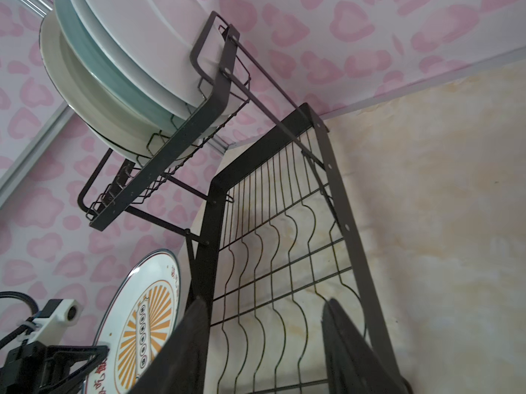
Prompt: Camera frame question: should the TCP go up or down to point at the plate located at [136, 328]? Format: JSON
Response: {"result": "down"}

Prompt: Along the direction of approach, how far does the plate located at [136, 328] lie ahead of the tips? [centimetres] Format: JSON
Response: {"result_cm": 15.6}

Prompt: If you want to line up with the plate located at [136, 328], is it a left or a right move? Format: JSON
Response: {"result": "left"}

